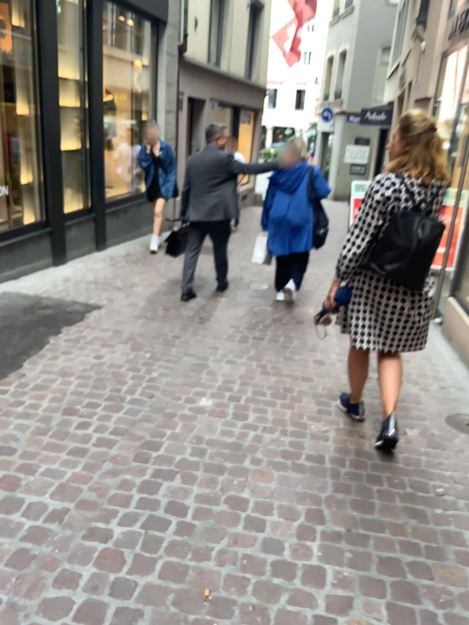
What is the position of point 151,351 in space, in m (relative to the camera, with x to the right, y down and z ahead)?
(-0.59, 0.33, 3.78)

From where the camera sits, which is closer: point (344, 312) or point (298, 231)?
point (344, 312)

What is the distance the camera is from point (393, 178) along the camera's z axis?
241 centimetres

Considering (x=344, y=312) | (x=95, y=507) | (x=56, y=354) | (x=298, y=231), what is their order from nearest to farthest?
(x=95, y=507) < (x=344, y=312) < (x=56, y=354) < (x=298, y=231)

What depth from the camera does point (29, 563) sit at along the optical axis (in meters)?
1.79

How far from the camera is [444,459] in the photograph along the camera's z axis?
2.69 meters

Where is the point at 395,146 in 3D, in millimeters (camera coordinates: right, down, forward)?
(741, -728, 2402)

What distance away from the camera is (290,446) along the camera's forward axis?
2.67 metres

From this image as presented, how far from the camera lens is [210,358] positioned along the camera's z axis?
376 cm

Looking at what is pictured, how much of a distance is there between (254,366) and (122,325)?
1223 millimetres

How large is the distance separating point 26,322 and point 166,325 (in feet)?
3.59

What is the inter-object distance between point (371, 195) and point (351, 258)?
305 mm

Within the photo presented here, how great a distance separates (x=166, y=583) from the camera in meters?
1.74

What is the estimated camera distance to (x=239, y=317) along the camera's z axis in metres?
4.77

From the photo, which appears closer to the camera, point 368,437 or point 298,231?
point 368,437

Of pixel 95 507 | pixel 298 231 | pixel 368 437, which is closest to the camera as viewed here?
pixel 95 507

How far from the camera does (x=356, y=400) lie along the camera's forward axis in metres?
2.97

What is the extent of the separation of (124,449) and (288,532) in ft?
2.96

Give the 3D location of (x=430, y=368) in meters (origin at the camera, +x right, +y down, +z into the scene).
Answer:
(1.47, 0.47, 3.94)

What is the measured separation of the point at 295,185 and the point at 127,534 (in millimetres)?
3622

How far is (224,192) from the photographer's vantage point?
4961mm

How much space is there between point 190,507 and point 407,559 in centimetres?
85

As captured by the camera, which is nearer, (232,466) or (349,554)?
(349,554)
